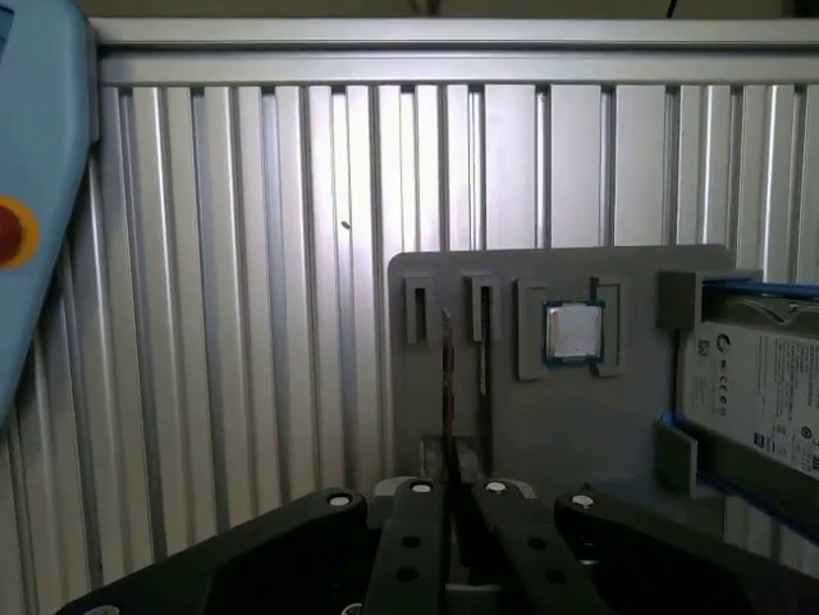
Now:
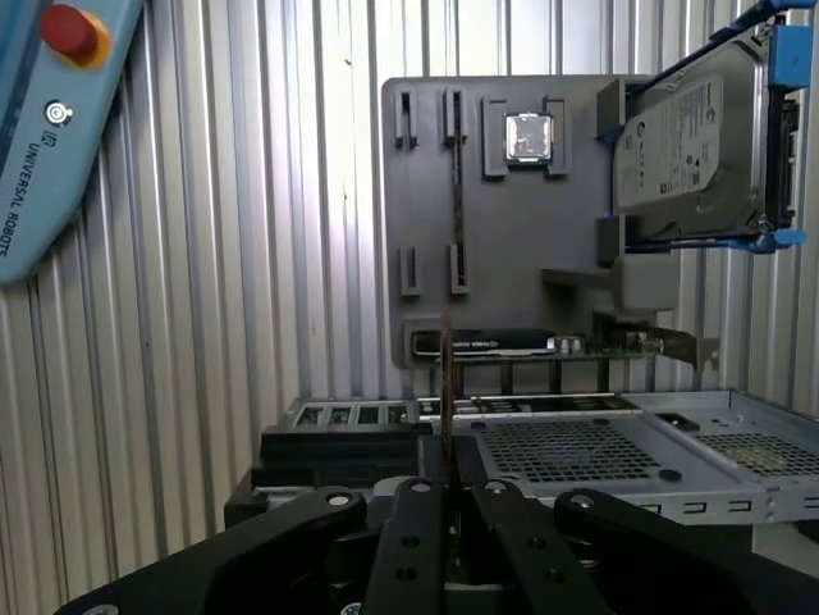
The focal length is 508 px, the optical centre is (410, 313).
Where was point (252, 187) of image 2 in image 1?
[227, 385]
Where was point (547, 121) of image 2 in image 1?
[597, 311]
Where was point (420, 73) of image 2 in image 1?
[437, 246]
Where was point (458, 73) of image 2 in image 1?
[485, 245]
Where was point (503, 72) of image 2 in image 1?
[541, 242]
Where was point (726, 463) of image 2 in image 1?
out of view
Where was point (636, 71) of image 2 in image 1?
[706, 238]
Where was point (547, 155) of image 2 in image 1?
[596, 353]
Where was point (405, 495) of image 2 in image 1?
on the gripper
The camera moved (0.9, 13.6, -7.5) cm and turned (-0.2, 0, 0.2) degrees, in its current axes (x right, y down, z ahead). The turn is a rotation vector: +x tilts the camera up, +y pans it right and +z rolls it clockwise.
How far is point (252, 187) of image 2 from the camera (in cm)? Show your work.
Match in image 1: (227, 385)
Lens distortion: small
Without the rotation = (227, 385) rotated by (0.2, 0, -0.2) degrees = (227, 384)
Parallax in y = 384 - 187 = 197 px
Pixels from centre = 384 - 313 = 71 px
Depth = (focal length · move down - pixels from centre · move ahead) / parallax = (508 · 13.6 - 71 · (-7.5)) / 197 = (6908.8 - (-532.5)) / 197 = 7441.3 / 197 = 37.8 cm
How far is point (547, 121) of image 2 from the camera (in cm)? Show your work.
Match in image 1: (597, 311)
Lens distortion: small
Without the rotation = (597, 311) rotated by (0.2, 0, -0.2) degrees = (597, 309)
Parallax in y = 309 - 121 = 188 px
Pixels from centre = 309 - 313 = -4 px
Depth = (focal length · move down - pixels from centre · move ahead) / parallax = (508 · 13.6 - (-4) · (-7.5)) / 188 = (6908.8 - 30) / 188 = 6878.8 / 188 = 36.6 cm
